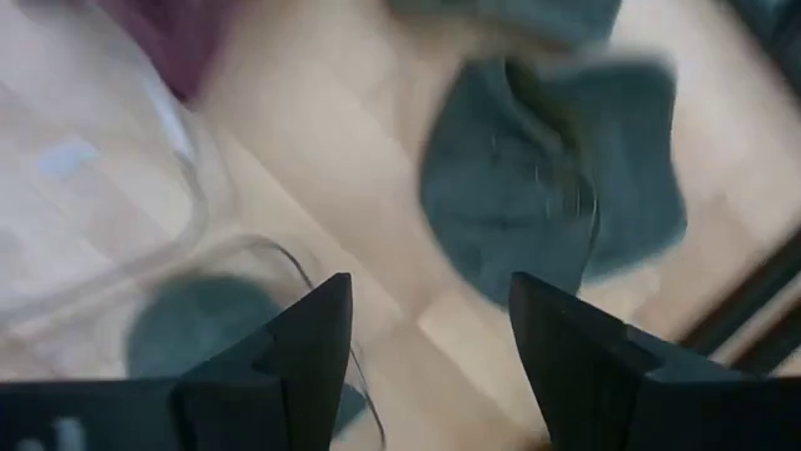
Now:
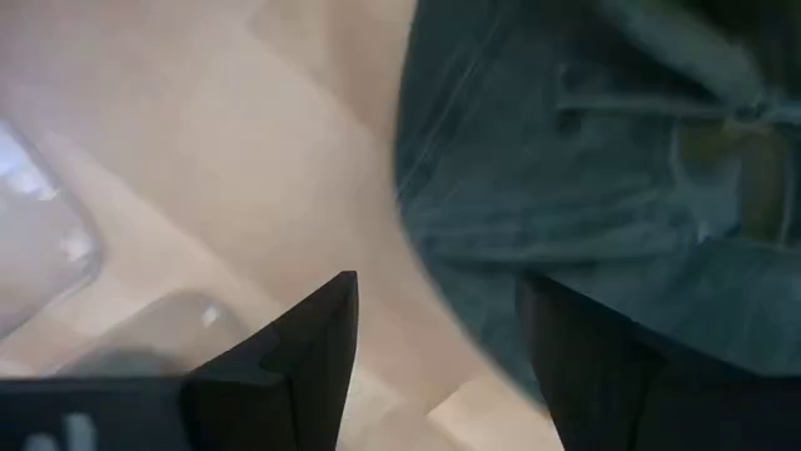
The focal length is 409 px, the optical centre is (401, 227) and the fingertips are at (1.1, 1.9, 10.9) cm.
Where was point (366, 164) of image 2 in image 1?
[403, 173]
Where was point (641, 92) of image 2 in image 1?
[525, 151]
